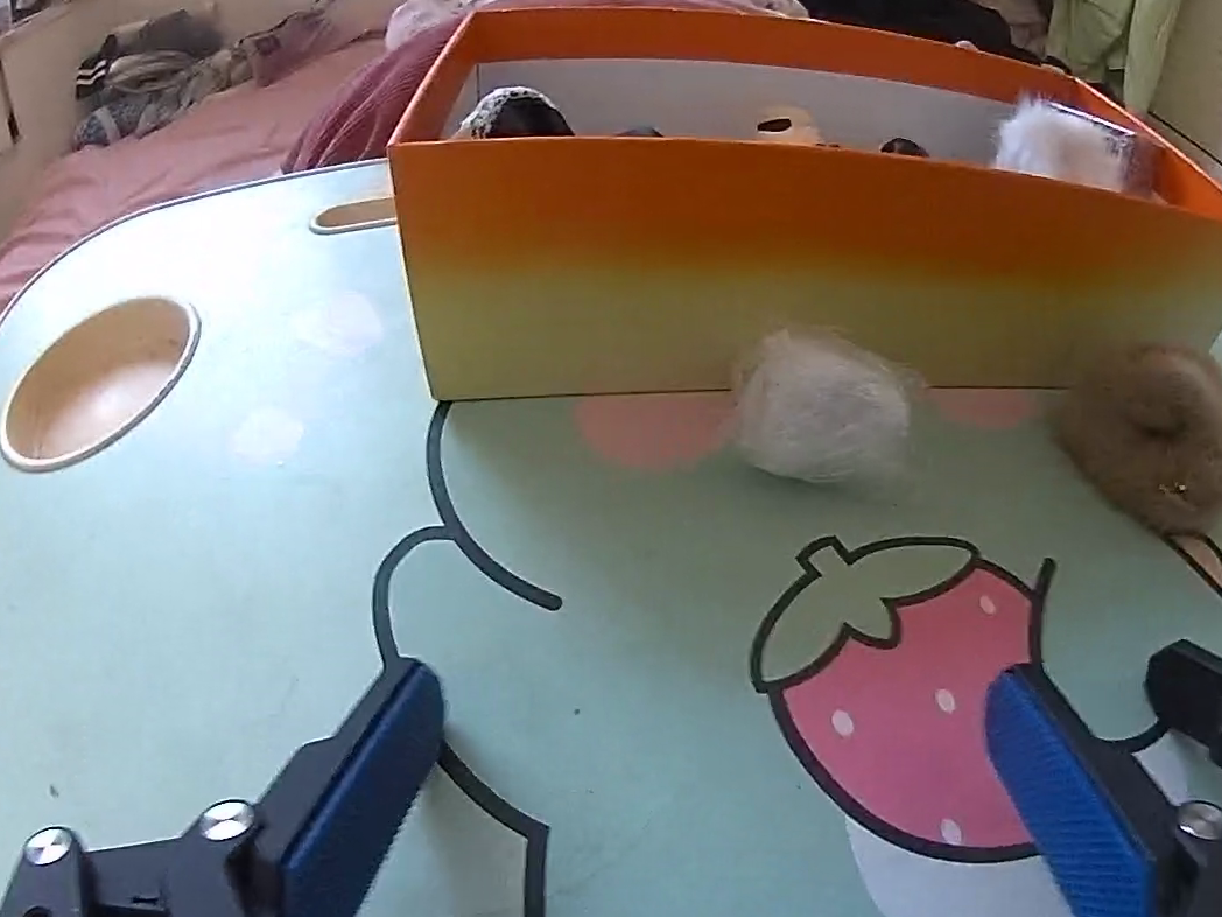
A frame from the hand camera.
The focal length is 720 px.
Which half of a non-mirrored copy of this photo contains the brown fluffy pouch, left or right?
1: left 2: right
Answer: 2: right
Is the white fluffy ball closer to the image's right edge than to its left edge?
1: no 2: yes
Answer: 2: yes
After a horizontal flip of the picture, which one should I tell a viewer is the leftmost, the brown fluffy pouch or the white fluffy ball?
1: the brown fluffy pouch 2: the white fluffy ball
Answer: 1: the brown fluffy pouch
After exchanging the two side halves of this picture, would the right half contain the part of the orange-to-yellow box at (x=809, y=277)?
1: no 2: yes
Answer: 1: no
